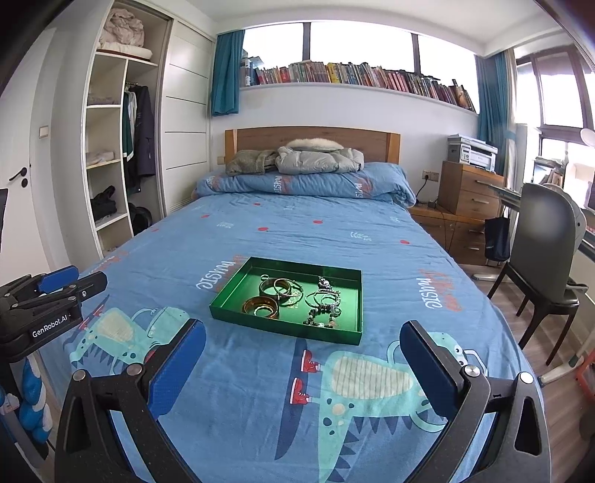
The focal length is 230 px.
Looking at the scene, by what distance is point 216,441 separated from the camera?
0.730 feet

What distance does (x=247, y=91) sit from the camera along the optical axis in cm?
171.9

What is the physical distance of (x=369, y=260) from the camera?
701 millimetres

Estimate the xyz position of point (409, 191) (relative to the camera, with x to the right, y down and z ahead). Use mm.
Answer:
(752, -438, 1456)

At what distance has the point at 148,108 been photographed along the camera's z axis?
1.13 metres

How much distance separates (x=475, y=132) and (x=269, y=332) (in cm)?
245.5

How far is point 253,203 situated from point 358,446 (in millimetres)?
1268

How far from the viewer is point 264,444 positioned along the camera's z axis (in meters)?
0.23

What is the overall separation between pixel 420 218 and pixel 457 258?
1.819 ft

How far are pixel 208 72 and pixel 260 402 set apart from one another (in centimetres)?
256.0

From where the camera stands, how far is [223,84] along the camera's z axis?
5.370 feet

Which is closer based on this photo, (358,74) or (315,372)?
(315,372)

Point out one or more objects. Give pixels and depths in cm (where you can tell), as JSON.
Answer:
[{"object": "shallow green tray", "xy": [238, 290], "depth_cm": 53.0}, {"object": "amber bangle", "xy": [261, 307]}]

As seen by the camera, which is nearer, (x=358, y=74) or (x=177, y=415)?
(x=177, y=415)

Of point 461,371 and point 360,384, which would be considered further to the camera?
point 360,384

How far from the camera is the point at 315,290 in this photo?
1.772 ft

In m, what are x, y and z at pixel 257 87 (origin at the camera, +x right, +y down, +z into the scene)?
(-0.422, -1.538, 1.687)

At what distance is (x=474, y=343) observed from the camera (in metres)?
0.35
